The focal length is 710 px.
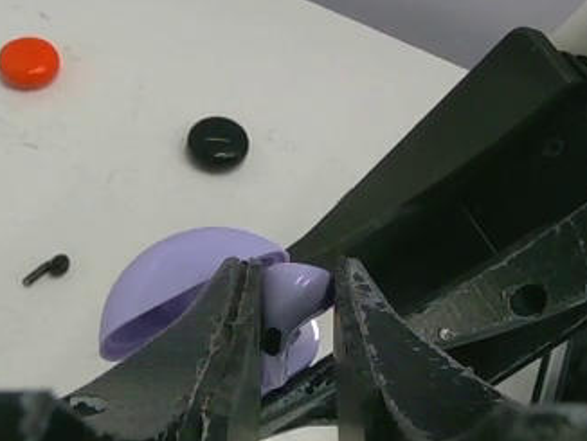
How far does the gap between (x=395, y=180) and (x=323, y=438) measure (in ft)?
1.00

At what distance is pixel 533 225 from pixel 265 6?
21.08 inches

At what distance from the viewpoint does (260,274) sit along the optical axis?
0.14 meters

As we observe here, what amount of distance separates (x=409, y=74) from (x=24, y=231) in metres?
0.37

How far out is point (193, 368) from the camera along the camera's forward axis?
0.291 ft

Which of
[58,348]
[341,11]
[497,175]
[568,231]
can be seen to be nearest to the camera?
[568,231]

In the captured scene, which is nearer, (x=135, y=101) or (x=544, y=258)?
(x=544, y=258)

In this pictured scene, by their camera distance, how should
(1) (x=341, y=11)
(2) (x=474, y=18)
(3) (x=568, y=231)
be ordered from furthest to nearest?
(1) (x=341, y=11) > (2) (x=474, y=18) > (3) (x=568, y=231)

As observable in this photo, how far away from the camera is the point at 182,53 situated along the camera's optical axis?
0.62m

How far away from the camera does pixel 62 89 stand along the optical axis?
1.900 ft

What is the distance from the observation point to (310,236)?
7.28 inches

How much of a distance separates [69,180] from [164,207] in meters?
0.07

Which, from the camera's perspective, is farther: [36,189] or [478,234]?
[36,189]

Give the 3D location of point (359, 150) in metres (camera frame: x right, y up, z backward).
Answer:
(0.055, 0.059, -0.594)

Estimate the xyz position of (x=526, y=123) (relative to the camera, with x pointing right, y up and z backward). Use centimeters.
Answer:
(6.0, 2.5, -17.9)

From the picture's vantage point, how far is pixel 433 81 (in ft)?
2.15

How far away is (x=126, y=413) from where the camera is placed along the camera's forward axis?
0.07 m

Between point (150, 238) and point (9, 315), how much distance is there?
0.354 feet

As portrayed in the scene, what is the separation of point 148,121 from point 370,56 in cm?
22.2

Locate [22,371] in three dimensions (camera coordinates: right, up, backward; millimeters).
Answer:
(-170, -94, -446)

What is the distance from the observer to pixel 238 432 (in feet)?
0.35

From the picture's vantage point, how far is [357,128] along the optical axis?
0.61 metres

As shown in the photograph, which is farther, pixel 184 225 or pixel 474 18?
pixel 474 18
